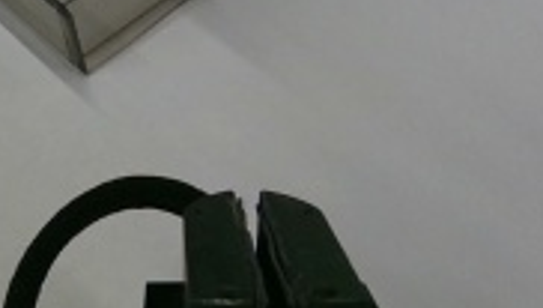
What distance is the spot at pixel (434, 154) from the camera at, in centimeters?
about 22.5 centimeters
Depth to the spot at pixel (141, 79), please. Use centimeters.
about 22.9 centimeters
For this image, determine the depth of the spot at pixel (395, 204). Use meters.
about 0.212 meters
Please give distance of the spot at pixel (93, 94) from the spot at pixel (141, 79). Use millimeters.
about 18 millimeters
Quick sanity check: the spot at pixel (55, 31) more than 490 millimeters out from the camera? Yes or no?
no
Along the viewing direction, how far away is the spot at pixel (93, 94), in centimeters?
about 22.3 centimeters
